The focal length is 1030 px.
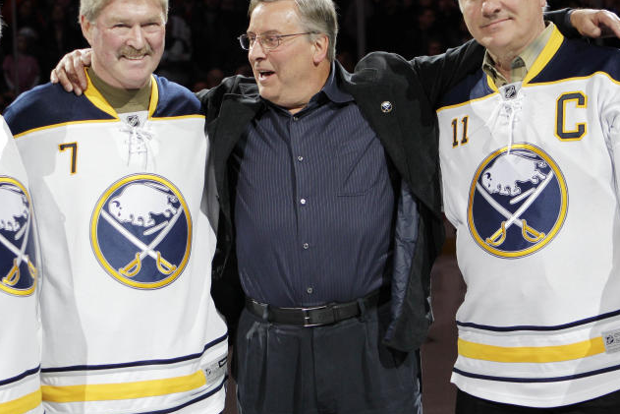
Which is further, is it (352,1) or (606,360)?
(352,1)

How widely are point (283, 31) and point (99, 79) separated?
510 mm

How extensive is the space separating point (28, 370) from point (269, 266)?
2.27 feet

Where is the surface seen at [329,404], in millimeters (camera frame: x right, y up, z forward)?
(51, -521, 2721)

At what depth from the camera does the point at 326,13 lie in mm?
2843

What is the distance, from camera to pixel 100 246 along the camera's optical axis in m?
2.58

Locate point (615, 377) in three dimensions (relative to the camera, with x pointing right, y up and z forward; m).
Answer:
(0.77, -0.43, 2.67)

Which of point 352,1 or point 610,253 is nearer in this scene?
point 610,253

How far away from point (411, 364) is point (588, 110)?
81 centimetres

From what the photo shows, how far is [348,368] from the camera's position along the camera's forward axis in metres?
2.71

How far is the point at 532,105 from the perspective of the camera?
8.86 feet

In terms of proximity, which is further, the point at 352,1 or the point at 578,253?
the point at 352,1

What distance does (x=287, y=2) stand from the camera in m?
2.81

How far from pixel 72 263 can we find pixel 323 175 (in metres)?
0.70

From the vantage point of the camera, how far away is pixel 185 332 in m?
2.67

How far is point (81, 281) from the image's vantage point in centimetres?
258

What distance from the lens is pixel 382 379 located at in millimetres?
2720

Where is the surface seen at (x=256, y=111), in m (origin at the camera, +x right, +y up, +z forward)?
(-0.15, 0.26, 2.82)

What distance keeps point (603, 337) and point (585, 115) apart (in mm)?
567

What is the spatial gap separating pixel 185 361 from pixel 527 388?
886 mm

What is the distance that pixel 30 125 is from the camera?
2660 millimetres
